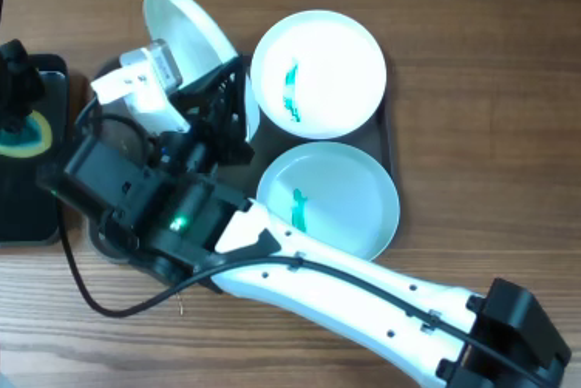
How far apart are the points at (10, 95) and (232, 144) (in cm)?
24.9
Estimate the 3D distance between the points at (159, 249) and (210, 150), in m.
0.134
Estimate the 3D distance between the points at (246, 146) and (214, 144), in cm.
2.8
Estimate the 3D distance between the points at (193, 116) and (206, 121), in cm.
1.4
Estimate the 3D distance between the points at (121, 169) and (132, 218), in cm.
3.9
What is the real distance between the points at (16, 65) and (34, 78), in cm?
2.3
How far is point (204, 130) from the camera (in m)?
0.595
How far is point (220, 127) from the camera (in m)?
0.589
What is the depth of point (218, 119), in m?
0.588
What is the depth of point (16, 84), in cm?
71.5
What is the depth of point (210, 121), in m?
0.583
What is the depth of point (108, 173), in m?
0.534
